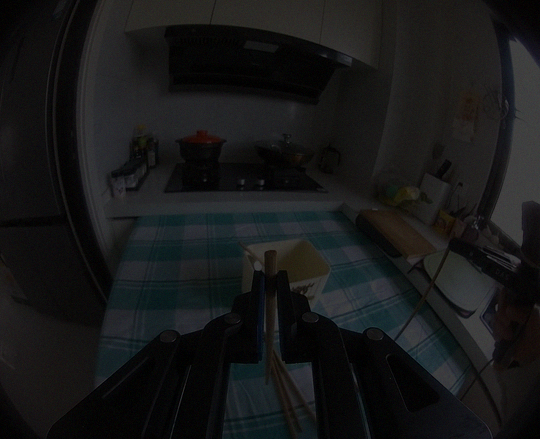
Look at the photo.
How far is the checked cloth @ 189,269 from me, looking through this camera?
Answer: 52.2 centimetres
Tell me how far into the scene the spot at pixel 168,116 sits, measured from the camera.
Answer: 100.1 centimetres
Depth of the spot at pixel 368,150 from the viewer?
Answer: 100.8 centimetres
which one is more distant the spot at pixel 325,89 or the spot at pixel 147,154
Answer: The spot at pixel 325,89
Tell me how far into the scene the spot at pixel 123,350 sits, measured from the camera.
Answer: 28.7 centimetres
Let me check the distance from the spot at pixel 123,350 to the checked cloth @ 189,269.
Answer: 28.1 centimetres
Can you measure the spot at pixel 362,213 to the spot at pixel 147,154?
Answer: 112.4 centimetres
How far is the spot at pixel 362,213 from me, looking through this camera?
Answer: 81.7 centimetres
